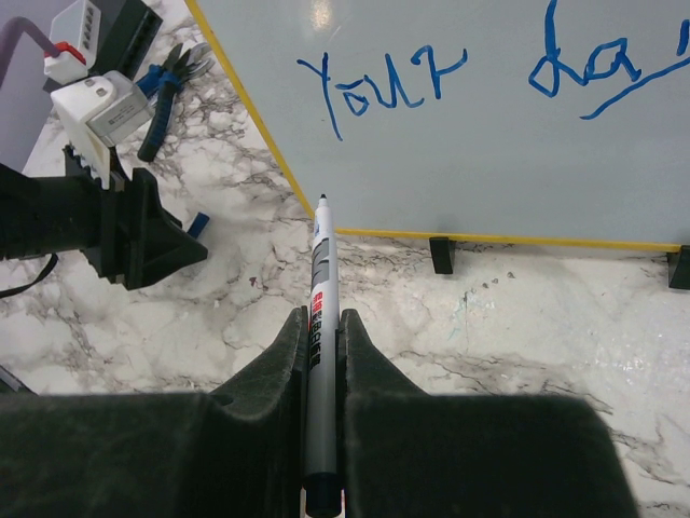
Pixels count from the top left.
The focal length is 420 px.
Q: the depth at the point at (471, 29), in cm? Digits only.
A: 18.3
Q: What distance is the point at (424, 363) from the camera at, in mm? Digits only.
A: 304
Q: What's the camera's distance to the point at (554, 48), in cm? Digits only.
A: 17.7
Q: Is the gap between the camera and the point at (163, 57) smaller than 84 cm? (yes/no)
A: yes
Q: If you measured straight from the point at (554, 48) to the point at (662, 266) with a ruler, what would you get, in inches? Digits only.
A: 6.4
